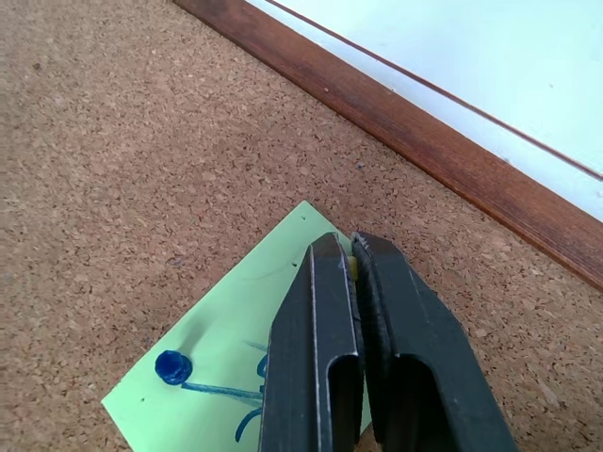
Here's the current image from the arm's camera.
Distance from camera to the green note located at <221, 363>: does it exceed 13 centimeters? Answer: No.
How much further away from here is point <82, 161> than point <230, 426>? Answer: 3.2 centimeters.
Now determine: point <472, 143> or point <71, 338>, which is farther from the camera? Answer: Point <472, 143>.
